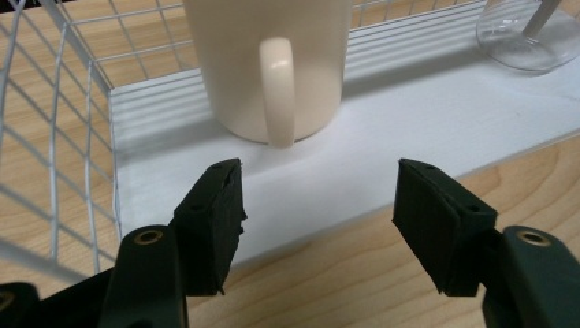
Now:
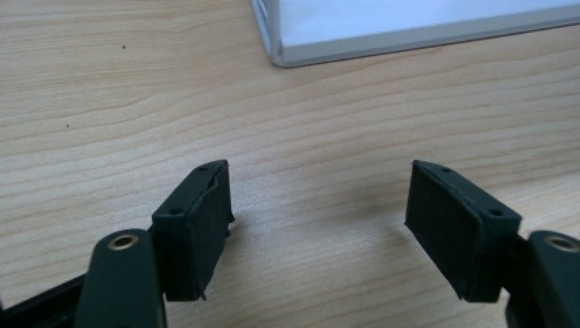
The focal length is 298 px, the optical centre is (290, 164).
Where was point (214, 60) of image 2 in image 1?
hidden
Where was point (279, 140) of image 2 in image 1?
out of view
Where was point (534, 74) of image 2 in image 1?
[398, 266]
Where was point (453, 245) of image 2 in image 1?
on the gripper
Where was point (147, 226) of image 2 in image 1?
on the gripper
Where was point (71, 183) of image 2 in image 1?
out of view
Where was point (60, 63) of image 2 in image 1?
out of view
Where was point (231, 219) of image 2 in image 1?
on the gripper
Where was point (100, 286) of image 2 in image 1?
on the gripper
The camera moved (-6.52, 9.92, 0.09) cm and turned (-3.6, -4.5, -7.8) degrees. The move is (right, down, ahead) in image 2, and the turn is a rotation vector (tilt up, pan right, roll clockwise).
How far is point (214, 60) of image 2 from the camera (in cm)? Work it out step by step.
Match in image 1: hidden, so can't triangulate
Depth: about 15.6 cm
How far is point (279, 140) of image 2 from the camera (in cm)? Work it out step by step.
Match in image 1: out of view, so can't triangulate
Depth: about 13.1 cm
